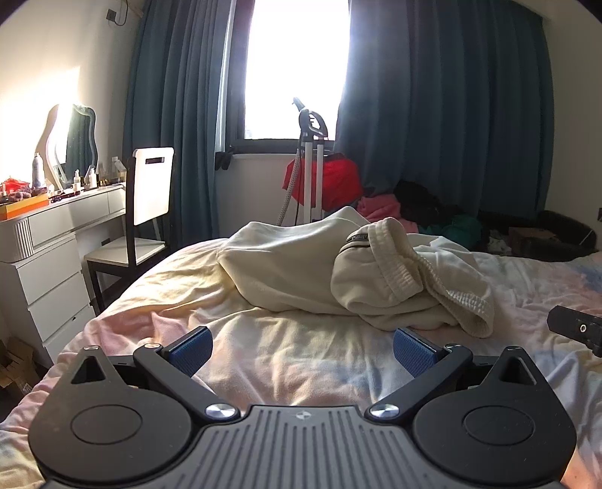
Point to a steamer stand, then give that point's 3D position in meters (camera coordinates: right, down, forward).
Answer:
(310, 166), at (0.034, -0.415, 1.163)

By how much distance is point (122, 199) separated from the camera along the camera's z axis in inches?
49.87

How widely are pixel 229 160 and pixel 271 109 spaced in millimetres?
438

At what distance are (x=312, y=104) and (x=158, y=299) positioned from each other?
1.606m

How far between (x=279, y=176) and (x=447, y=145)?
1095 millimetres

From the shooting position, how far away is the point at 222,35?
139.2 centimetres

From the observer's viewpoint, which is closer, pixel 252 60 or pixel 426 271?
pixel 426 271

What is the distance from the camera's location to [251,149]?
1.733 meters

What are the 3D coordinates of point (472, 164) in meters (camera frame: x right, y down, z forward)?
(1.094, -0.635, 1.515)

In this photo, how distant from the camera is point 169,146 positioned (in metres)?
1.714

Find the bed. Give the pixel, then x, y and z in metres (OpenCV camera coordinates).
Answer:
(286, 361), at (-0.022, 0.134, 0.371)

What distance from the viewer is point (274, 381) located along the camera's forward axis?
334mm

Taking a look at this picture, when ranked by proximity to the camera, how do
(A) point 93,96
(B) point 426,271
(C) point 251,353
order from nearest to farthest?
(C) point 251,353, (B) point 426,271, (A) point 93,96

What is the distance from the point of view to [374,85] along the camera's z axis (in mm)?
1391

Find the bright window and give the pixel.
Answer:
(297, 68)

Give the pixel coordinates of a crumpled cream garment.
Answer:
(380,278)

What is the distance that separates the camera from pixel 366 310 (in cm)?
44.9

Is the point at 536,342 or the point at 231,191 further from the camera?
the point at 231,191

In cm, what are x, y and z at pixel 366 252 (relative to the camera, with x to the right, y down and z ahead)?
(10.9, -1.8, 48.2)

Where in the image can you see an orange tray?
(23,209)

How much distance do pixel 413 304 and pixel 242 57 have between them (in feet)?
6.371

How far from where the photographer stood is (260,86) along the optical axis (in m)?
1.620
